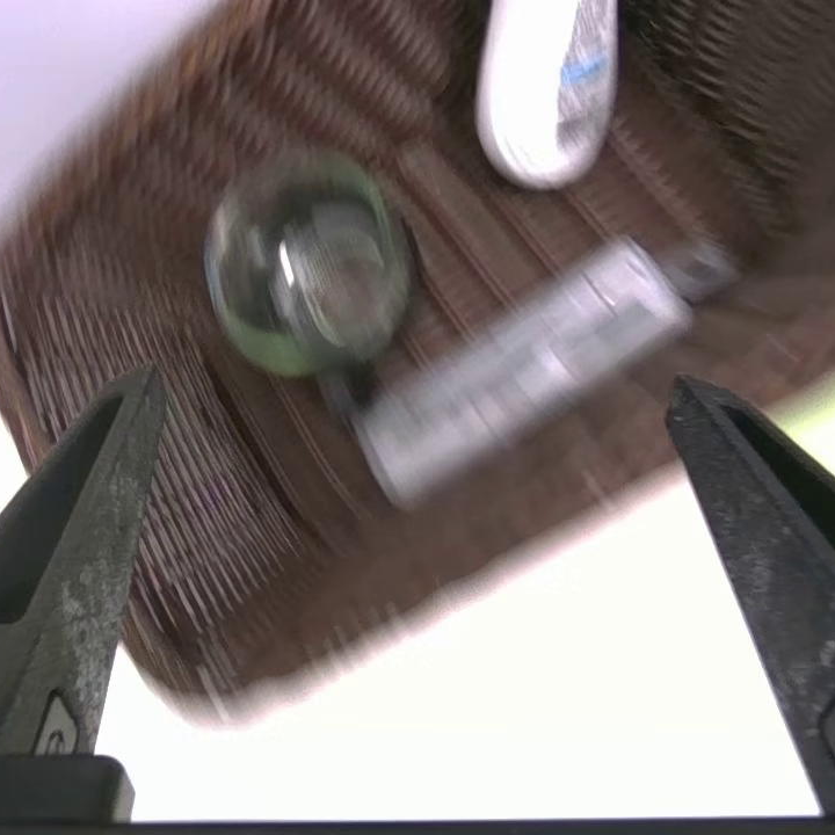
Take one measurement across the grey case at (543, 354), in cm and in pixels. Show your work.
Real size ~ 14.0 cm
Edges: (368, 466), (668, 276)
Size in the image = sqrt((668 - 368)**2 + (466 - 276)**2) = 355 px
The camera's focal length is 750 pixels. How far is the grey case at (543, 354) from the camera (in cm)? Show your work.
Distance = focal length * real size / size in the image = 750 * 14.0 / 355 = 29.6 cm
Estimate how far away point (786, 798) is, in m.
0.264
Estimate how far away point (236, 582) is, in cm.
28.7
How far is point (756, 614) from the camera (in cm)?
10.0
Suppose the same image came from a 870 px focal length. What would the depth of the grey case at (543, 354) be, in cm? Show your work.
Distance = focal length * real size / size in the image = 870 * 14.0 / 355 = 34.3 cm
